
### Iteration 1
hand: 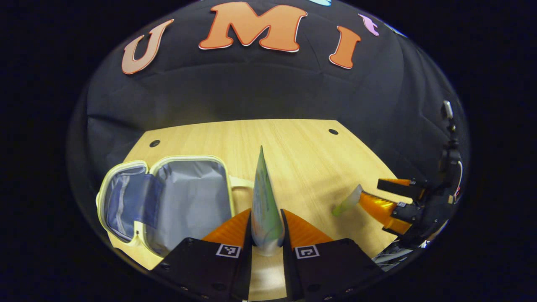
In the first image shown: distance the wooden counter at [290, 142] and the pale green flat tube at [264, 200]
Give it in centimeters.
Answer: 44.6 centimeters

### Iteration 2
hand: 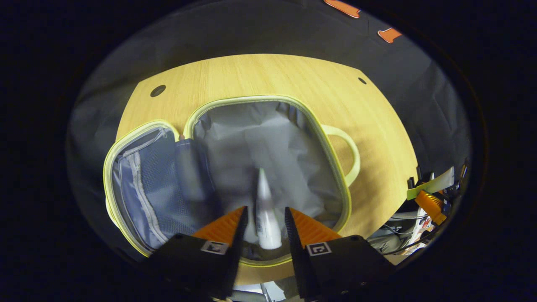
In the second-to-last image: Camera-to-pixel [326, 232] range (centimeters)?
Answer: 25.4 centimeters

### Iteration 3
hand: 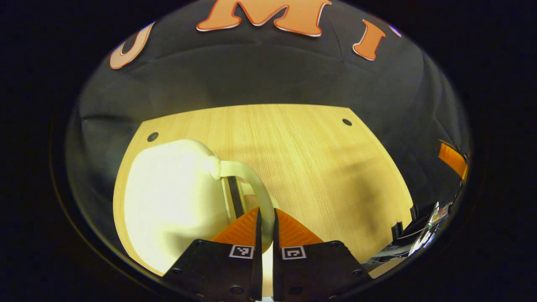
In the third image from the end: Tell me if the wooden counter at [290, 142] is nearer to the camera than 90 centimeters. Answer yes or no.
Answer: Yes
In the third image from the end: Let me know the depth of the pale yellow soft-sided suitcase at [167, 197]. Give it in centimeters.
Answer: 27.5 centimeters
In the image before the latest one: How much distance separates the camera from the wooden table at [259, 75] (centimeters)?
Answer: 33.9 centimeters
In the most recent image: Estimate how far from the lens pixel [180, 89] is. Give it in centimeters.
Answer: 35.7 centimeters
